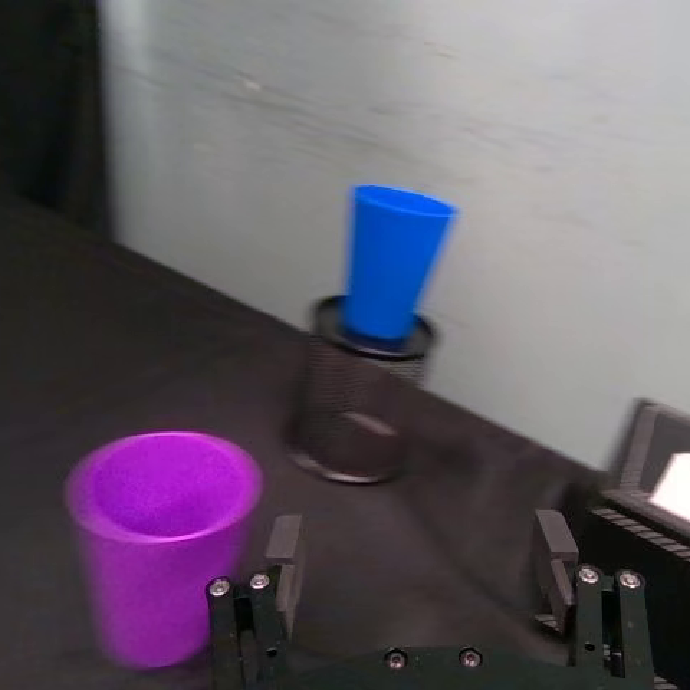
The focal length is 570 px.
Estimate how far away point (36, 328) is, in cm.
44.8
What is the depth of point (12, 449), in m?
0.324
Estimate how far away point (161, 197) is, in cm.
100.1
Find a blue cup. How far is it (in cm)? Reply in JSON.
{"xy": [393, 268], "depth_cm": 32.2}
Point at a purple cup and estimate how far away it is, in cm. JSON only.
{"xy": [166, 539], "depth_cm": 18.7}
